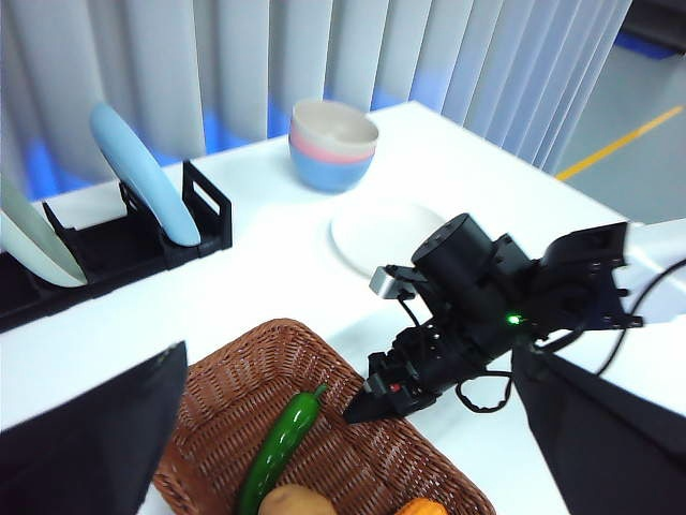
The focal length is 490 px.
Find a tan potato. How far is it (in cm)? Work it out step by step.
Position in the image: (289, 499)
Edge pixels: (264, 499), (327, 499)
Apparent size = 327 - 264 = 63 px
Physical size ≈ 5.0 cm
Distance = focal length × physical size / apparent size = 490 × 5.0 / 63 = 38.9 cm
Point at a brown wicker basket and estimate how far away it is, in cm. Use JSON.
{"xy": [370, 467], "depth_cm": 47.5}
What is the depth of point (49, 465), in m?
0.079
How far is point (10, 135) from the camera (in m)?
0.652
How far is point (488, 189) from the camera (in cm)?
94.9
